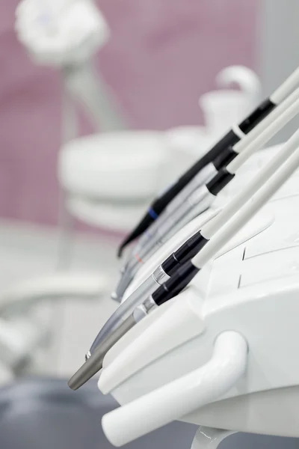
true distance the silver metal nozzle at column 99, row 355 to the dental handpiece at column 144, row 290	7.0 cm
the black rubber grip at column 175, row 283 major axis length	4.5 cm
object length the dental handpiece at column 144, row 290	17.5 cm
